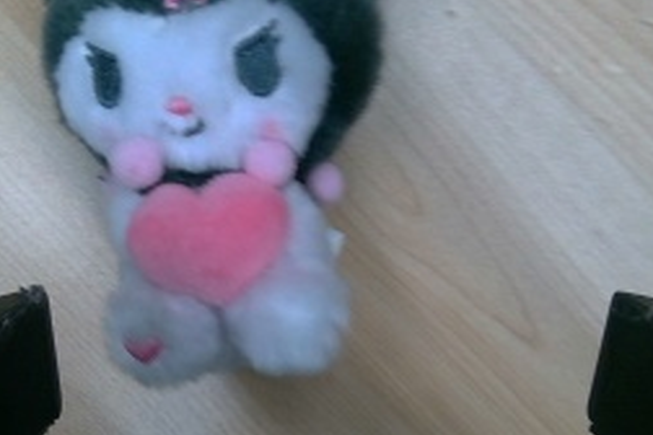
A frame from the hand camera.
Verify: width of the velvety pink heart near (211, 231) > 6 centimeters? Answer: nope
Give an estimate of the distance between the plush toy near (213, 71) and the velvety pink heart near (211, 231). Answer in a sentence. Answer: The real-world distance between the plush toy near (213, 71) and the velvety pink heart near (211, 231) is approximately 3.1 centimeters.
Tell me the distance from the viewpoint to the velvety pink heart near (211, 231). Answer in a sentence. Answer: From where the picture was taken, the velvety pink heart near (211, 231) is about 11.0 centimeters away.
